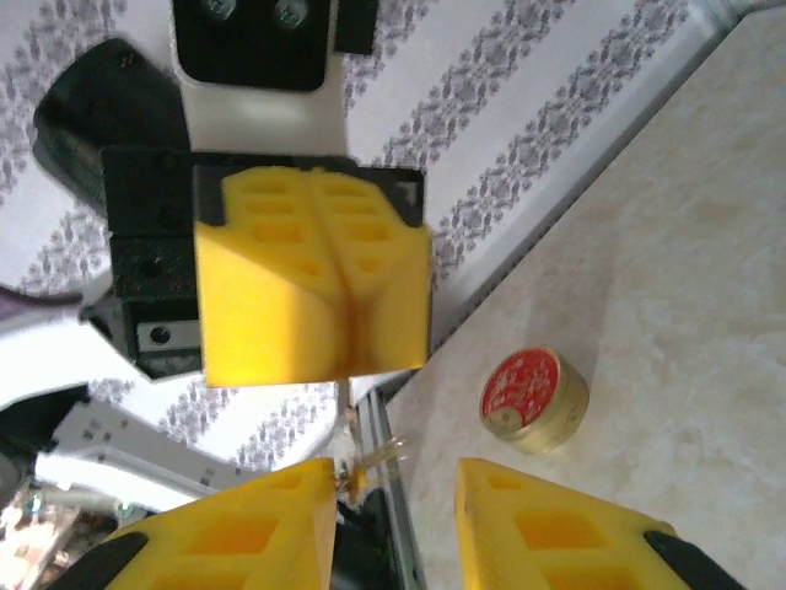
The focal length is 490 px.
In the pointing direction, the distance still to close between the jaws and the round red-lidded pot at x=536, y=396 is 28.3 centimeters.
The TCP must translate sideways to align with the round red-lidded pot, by 12.9 centimeters to the right.
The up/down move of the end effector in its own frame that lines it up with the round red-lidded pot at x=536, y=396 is 19.3 centimeters down.
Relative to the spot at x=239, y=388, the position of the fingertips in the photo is lower.
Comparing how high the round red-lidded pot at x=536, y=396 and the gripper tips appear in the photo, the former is higher.
